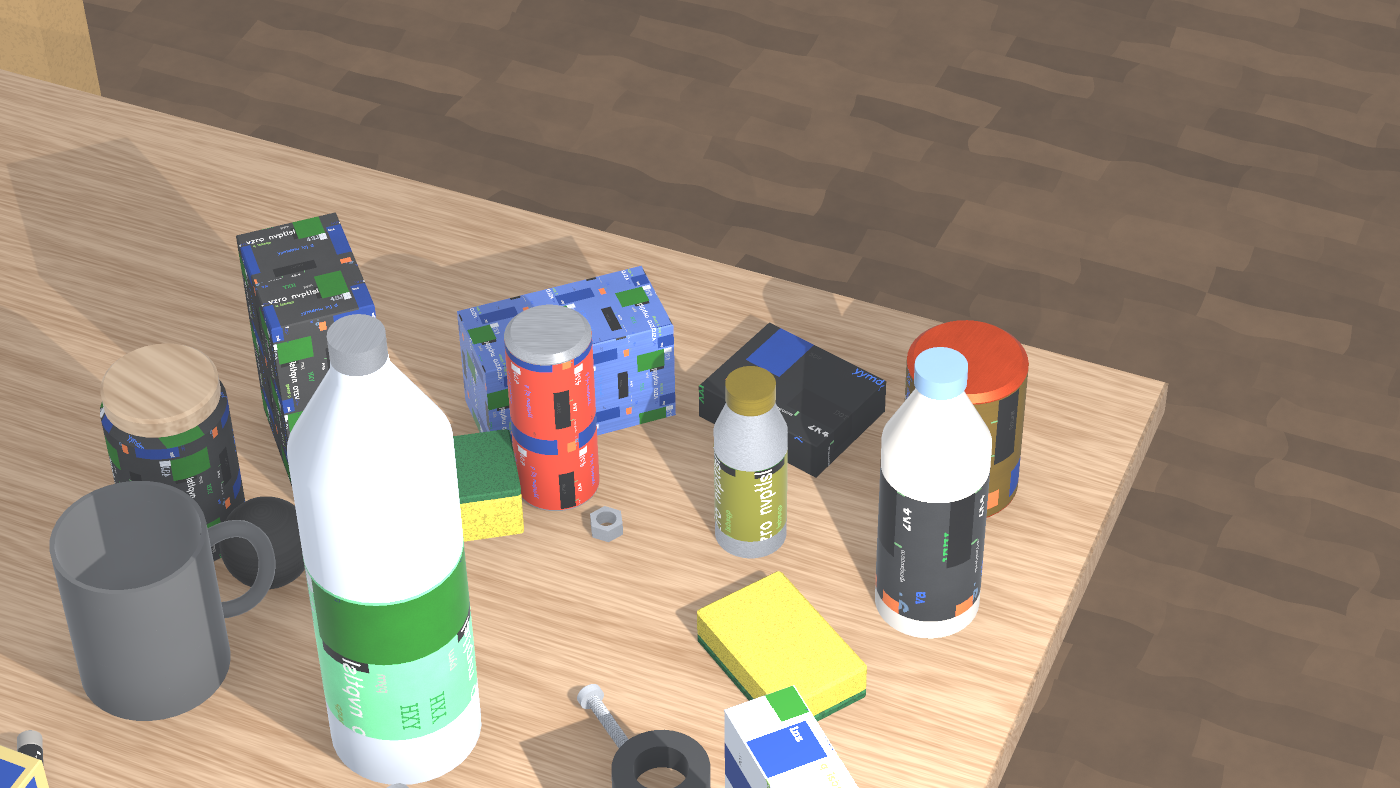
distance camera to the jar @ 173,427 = 1.70m.
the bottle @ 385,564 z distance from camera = 1.54m.
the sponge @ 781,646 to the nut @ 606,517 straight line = 0.17m.
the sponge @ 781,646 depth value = 1.70m.
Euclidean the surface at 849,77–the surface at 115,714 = 2.06m.
